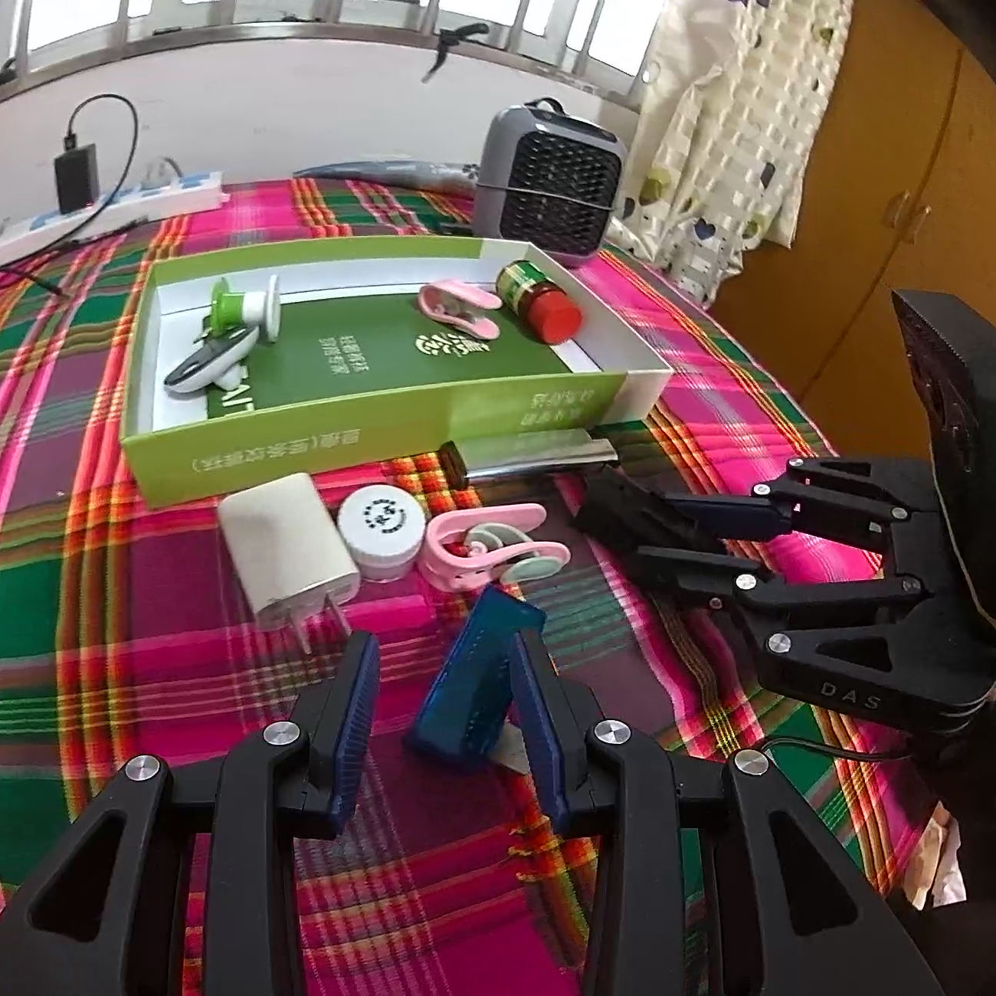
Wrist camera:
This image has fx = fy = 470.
Q: If a sonar at the camera pinged, whose echo would come back last, the pink clip at x=458, y=311 or the round white cap at x=383, y=529? Return JSON.
A: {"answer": "the pink clip"}
Q: In Hebrew reading order, which of the green spool at x=247, y=307 or the red-lidded jar at x=538, y=299 would be read last? Return JSON.
A: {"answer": "the green spool"}
Q: Would 'it's to the left of the blue USB stick at x=473, y=690' be a correct hint for locating the grey-white gadget at x=209, y=368 in this photo? Return JSON.
A: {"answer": "yes"}
Q: Which way in the image would the red-lidded jar at x=538, y=299 need to slide to cover the green spool at x=247, y=307, right or left? Return JSON.
A: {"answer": "left"}
Q: Dragging both straight at the camera, does the grey-white gadget at x=209, y=368 reach it after the red-lidded jar at x=538, y=299? Return JSON.
A: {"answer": "no"}
Q: If the gripper is at the image centre, which way, left or right, must it move in the image to get away from the white charger at x=286, y=552? Return JSON.
A: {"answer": "right"}
